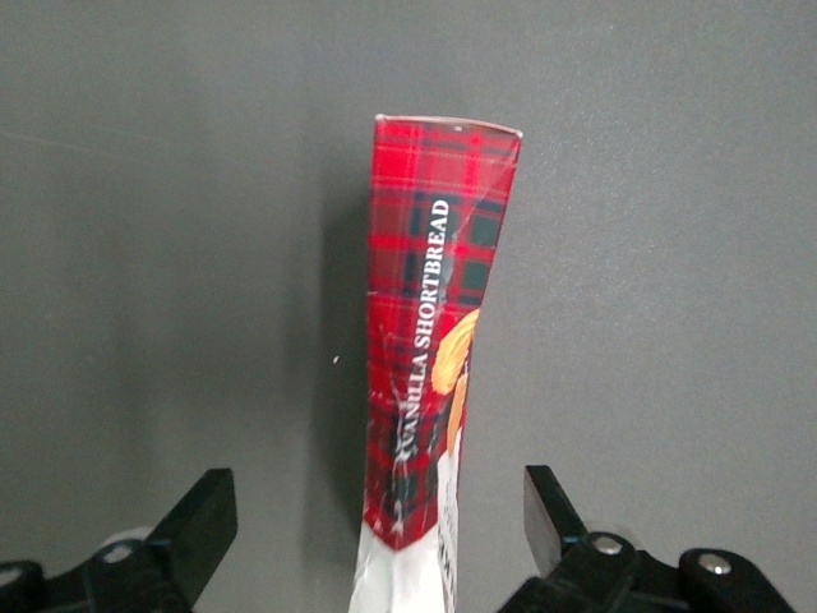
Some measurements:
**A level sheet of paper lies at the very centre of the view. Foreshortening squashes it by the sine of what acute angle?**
83 deg

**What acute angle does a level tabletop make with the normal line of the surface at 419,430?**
53 deg

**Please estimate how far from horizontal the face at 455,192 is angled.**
13 deg

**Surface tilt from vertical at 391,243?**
65 deg

